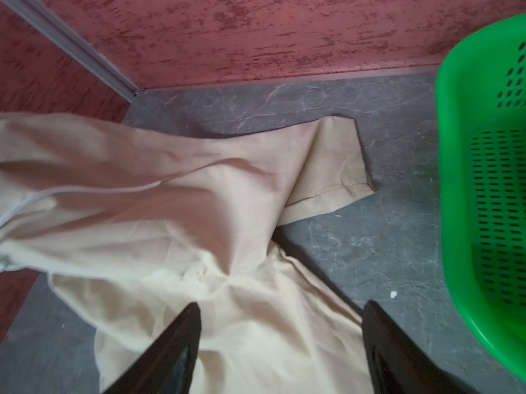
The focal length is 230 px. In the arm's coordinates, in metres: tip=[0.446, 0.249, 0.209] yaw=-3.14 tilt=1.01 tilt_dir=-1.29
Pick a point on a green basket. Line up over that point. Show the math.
Green basket: at (522, 92)
Spot straight below the gripper: (344, 313)
Gap right in the image ~ 0.208 m
Gap up in the image ~ 0.184 m
Image right, in the arm's axes = (cos(yaw), sin(yaw)) = (cos(-3.14), sin(-3.14)) = (-1.000, -0.002)
Image up, in the arm's axes = (-sin(yaw), cos(yaw)) = (0.002, -1.000)
Move = gap right * image right + gap up * image up = 0.208 * (-1.000, -0.002) + 0.184 * (0.002, -1.000) = (-0.208, -0.184) m
Goal = tip + move = (0.446, 0.249) + (-0.208, -0.184) = (0.238, 0.065) m
Length of the move = sqrt((-0.208)**2 + (-0.184)**2) = 0.278 m
Already lined up (within 0.02 m)? 0.278 >= 0.02, so no
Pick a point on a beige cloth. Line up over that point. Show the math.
Beige cloth: at (135, 254)
Spot straight below the gripper: (344, 313)
Gap right in the image ~ -0.193 m
Gap up in the image ~ 0.054 m
Image right, in the arm's axes = (cos(yaw), sin(yaw)) = (cos(-3.14), sin(-3.14)) = (-1.000, -0.002)
Image up, in the arm's axes = (-sin(yaw), cos(yaw)) = (0.002, -1.000)
Move = gap right * image right + gap up * image up = -0.193 * (-1.000, -0.002) + 0.054 * (0.002, -1.000) = (0.193, -0.054) m
Goal = tip + move = (0.446, 0.249) + (0.193, -0.054) = (0.639, 0.195) m
Length of the move = sqrt(0.193**2 + (-0.054)**2) = 0.200 m
Already lined up (within 0.02 m)? 0.200 >= 0.02, so no
